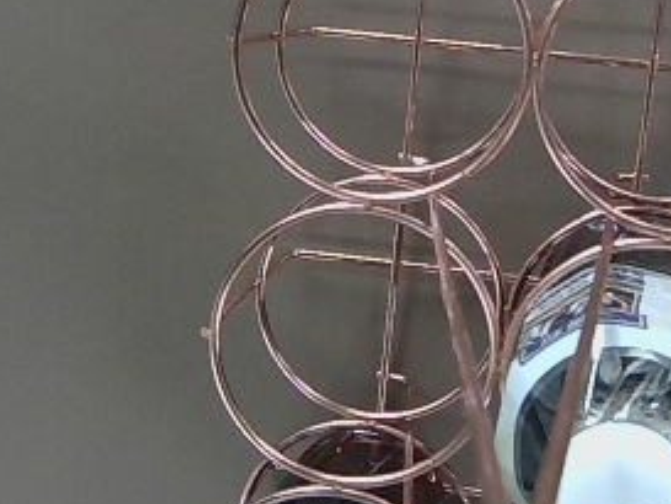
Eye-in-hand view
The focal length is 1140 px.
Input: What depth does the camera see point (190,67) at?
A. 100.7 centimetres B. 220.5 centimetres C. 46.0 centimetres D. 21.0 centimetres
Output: C
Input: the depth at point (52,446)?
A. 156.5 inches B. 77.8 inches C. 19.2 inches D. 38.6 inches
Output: C
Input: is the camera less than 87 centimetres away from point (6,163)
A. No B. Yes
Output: B
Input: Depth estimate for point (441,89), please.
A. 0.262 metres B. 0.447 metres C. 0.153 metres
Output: B
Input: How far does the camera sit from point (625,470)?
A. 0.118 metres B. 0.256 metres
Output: B
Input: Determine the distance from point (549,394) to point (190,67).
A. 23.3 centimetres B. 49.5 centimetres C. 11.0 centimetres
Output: A
